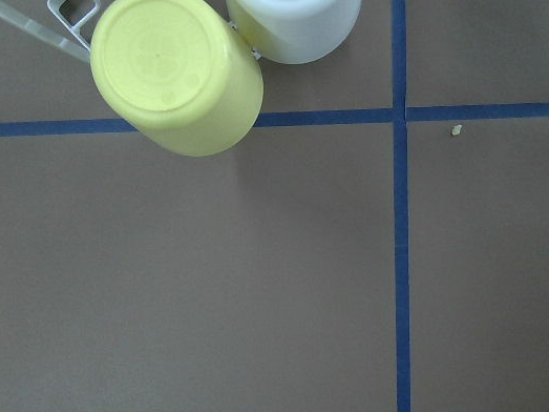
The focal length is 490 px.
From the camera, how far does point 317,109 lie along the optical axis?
0.348 meters

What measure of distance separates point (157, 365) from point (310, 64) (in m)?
0.248

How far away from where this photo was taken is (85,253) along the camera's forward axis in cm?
36.5

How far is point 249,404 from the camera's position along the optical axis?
0.364m

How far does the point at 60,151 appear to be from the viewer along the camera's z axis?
361mm

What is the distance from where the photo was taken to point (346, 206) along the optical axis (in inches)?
13.81

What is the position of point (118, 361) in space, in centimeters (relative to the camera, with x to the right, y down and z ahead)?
(-11.8, 11.7, 36.8)

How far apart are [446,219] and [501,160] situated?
0.056 metres

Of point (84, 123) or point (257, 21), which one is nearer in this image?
point (257, 21)

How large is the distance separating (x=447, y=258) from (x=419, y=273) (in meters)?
0.023

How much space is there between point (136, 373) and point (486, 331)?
0.853 ft

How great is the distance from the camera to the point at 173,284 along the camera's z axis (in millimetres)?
362

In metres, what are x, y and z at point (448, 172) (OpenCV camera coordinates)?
(0.123, -0.023, 0.345)

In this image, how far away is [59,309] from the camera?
1.210 ft

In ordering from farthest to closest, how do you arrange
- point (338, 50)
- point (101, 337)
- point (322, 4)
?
point (101, 337) → point (338, 50) → point (322, 4)

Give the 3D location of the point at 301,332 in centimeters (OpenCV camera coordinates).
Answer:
(2.0, 9.3, 35.8)

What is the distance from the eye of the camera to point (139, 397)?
369 millimetres

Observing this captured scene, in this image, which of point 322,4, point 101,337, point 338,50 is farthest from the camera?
point 101,337

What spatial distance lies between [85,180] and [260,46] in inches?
7.14

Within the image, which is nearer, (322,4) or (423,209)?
(322,4)

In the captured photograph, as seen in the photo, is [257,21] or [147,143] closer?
[257,21]

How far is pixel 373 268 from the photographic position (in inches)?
13.87

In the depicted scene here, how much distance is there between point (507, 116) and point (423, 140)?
0.060 m
